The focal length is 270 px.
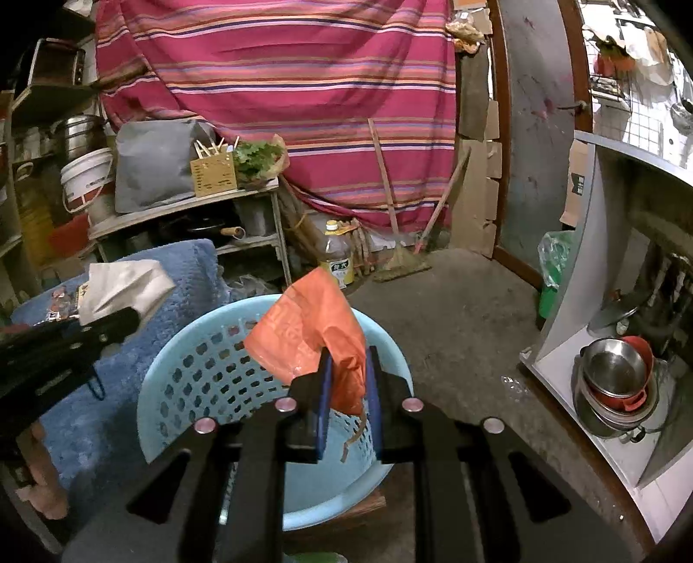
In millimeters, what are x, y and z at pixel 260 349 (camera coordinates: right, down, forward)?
(-50, 37, 144)

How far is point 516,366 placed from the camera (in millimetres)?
778

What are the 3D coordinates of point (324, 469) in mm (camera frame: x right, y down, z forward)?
(-33, 260, 310)

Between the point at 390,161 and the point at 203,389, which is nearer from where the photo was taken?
the point at 203,389

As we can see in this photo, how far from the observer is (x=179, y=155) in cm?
69.9

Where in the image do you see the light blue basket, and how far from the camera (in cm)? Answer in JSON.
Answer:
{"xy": [191, 373], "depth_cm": 25.0}

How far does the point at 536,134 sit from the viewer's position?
0.895m

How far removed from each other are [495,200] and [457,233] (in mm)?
333

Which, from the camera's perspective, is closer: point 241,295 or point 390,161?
point 241,295

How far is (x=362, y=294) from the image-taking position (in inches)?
47.76

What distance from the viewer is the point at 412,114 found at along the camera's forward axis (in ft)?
3.794

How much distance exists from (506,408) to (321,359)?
2.647 ft

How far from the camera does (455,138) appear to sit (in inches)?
50.07

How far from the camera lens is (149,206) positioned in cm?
77.9

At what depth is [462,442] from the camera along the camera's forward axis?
0.208 ft

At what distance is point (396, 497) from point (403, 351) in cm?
52.4

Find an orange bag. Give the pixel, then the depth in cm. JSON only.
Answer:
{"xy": [312, 338], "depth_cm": 13.8}

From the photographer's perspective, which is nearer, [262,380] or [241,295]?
[262,380]

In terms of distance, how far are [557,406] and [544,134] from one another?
1162 millimetres
